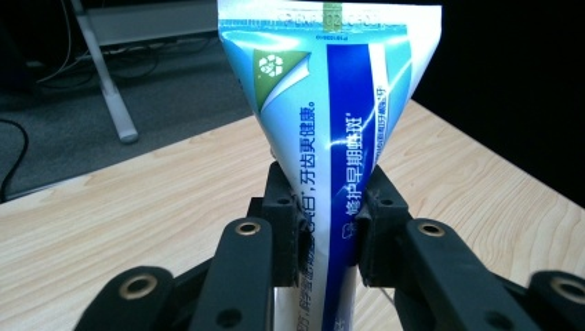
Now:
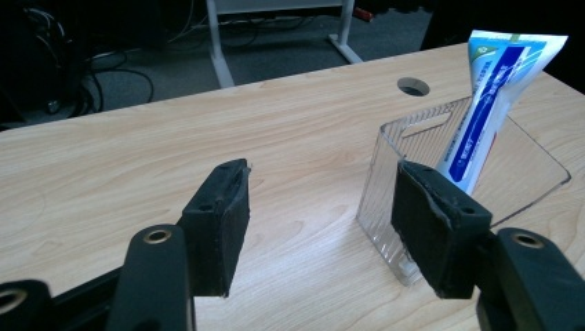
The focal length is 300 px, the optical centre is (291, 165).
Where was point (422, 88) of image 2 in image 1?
hidden
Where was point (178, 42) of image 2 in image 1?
[61, 77]
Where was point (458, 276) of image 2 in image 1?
on the gripper
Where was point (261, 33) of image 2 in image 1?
[162, 60]
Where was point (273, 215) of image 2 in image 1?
out of view
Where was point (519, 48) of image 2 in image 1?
moved
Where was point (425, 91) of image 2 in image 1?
hidden
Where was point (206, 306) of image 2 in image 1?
out of view
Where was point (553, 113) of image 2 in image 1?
[439, 163]
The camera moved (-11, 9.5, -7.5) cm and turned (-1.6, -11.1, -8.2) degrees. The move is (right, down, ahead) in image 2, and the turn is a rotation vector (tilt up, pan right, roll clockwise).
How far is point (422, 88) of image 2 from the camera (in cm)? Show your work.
Match in image 1: hidden, so can't triangulate
Depth by eye: about 45.0 cm
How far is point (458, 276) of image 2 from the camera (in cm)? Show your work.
Match in image 1: it moves with the camera, so can't triangulate
Depth by eye: about 7.3 cm
